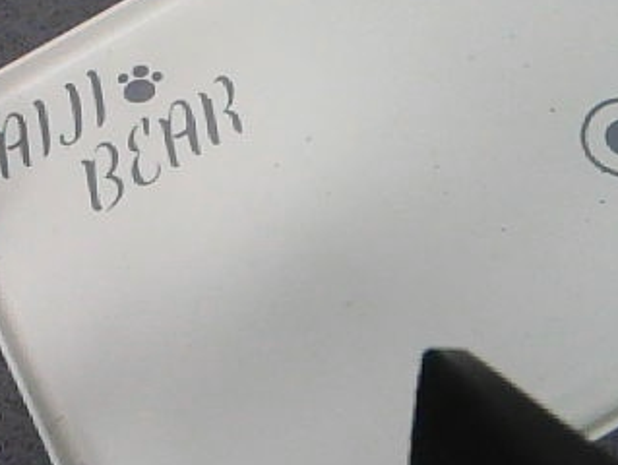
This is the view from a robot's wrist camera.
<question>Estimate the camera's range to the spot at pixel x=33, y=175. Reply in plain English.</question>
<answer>Around 43.0 centimeters.</answer>
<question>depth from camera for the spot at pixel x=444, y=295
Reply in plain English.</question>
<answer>About 40.6 centimeters.</answer>
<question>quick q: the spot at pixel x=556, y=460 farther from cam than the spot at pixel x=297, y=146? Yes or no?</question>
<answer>No.</answer>
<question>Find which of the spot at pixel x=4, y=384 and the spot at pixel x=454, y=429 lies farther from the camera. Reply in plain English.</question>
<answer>It would be the spot at pixel x=4, y=384.</answer>
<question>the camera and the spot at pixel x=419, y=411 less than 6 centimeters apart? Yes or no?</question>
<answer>No.</answer>
